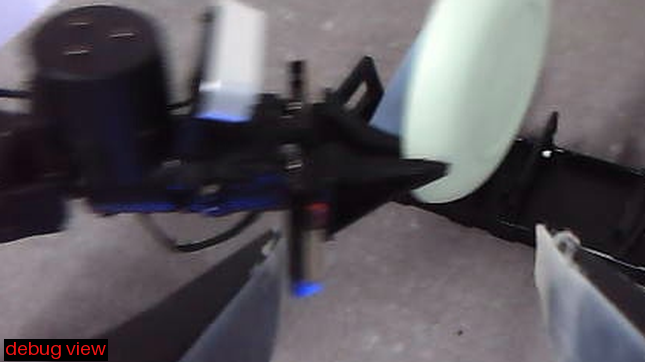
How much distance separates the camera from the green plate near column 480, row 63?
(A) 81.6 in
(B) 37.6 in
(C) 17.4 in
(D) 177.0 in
C
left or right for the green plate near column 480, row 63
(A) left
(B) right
B
